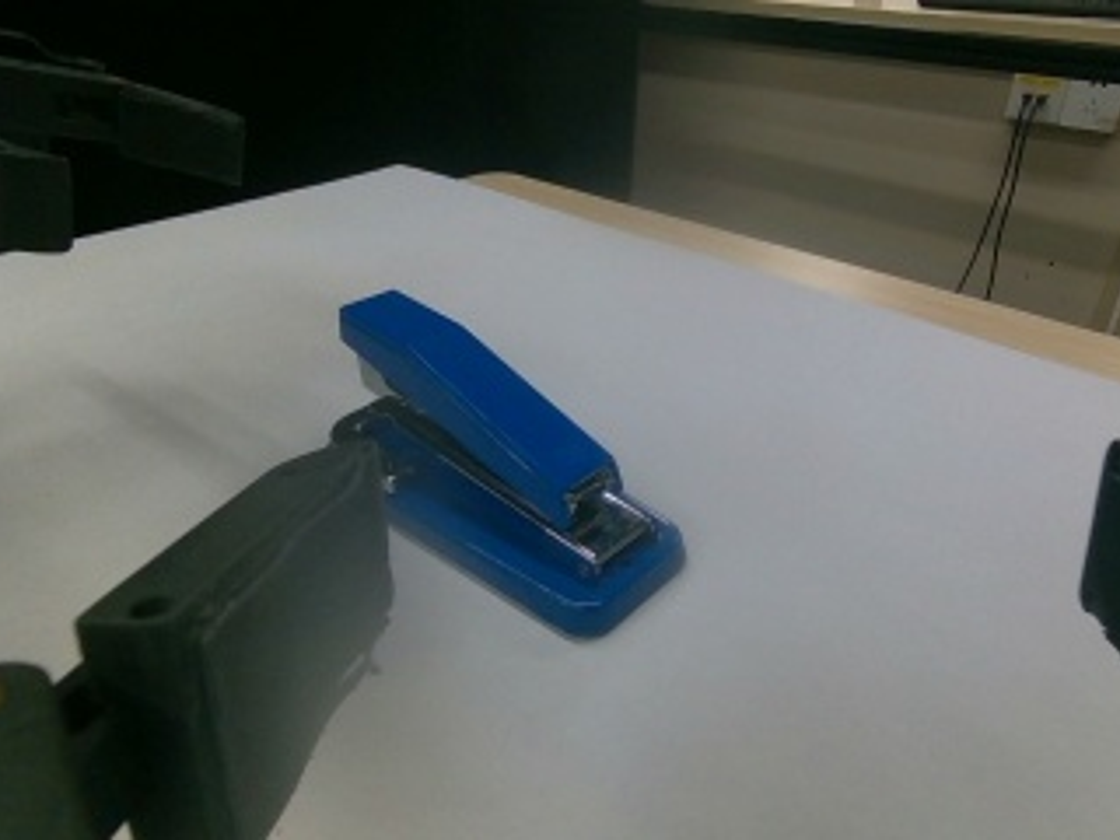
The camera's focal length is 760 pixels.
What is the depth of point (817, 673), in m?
0.203
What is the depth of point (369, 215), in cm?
51.7
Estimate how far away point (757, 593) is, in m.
0.228
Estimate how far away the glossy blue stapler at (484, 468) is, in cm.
24.1
